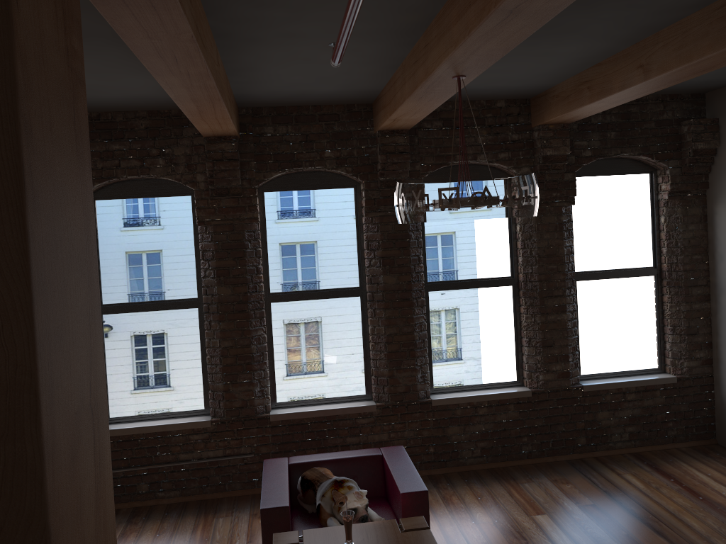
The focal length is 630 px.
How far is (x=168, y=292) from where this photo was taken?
5611mm

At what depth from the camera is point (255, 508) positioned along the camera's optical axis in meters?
5.25

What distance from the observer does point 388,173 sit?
18.1 ft

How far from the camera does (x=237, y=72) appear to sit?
4227 millimetres

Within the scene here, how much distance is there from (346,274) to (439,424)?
162cm

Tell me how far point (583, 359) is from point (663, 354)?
83 centimetres

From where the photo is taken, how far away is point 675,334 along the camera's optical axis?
20.0 feet

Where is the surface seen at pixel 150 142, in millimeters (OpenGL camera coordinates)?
(-1803, 858, -5333)

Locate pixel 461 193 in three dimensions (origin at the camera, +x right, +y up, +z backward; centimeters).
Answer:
(50, 25, -318)

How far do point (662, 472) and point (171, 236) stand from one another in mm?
4803

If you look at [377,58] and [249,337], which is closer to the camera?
[377,58]

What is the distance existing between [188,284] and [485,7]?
3948mm

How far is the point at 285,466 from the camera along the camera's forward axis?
4.56 m

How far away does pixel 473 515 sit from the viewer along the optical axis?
4.91m

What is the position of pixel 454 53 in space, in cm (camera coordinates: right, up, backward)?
(44, 92, -304)

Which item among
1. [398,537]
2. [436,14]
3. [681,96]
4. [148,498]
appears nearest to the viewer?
[436,14]

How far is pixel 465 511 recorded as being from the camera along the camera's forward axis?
498cm

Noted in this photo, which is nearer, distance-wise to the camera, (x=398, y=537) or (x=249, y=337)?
(x=398, y=537)

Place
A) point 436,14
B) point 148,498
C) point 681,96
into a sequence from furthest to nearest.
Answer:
point 681,96
point 148,498
point 436,14

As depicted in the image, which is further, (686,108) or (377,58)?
(686,108)

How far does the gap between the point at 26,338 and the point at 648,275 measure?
630 centimetres

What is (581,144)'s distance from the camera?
5.84 m

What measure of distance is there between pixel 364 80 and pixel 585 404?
3.69m
